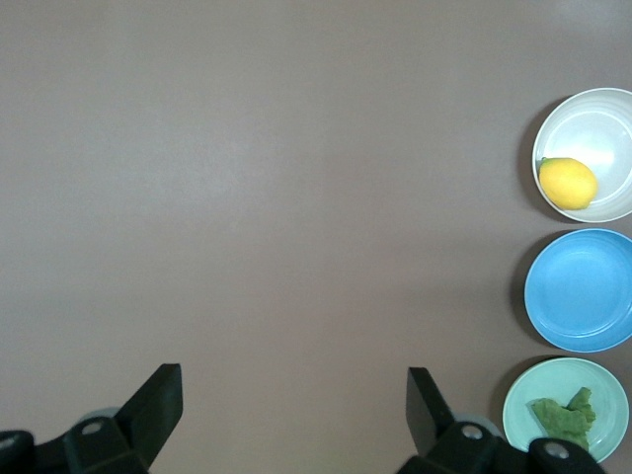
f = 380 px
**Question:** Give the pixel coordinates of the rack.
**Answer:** Rack not found.

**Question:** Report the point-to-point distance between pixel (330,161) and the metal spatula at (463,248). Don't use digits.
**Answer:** Not in the image.

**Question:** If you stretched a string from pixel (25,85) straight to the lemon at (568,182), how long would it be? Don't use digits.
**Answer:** Eighty-five centimetres.

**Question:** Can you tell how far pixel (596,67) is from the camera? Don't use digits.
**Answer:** Fifty-eight centimetres.

